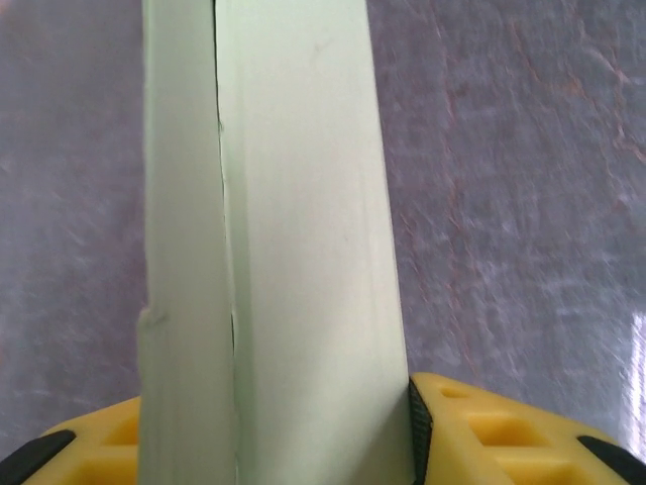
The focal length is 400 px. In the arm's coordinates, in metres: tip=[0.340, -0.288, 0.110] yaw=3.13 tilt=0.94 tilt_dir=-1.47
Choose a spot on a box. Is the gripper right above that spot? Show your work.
Box: at (273, 233)
Where the gripper would land: (323, 390)
Offset right in the image ≈ -0.004 m
Offset up in the image ≈ 0.026 m
Image right, in the arm's axes = (cos(yaw), sin(yaw)) = (cos(3.13), sin(3.13)) = (-1.000, 0.012)
Image up, in the arm's axes = (-sin(yaw), cos(yaw)) = (-0.012, -1.000)
Move = offset right × image right + offset up × image up = -0.004 × (-1.000, 0.012) + 0.026 × (-0.012, -1.000) = (0.004, -0.026) m
Goal = tip + move = (0.340, -0.288) + (0.004, -0.026) = (0.344, -0.314) m
Length of the move = √(0.004² + (-0.026)²) = 0.026 m
Lined up (within 0.02 m)? 0.026 ≥ 0.02, so no
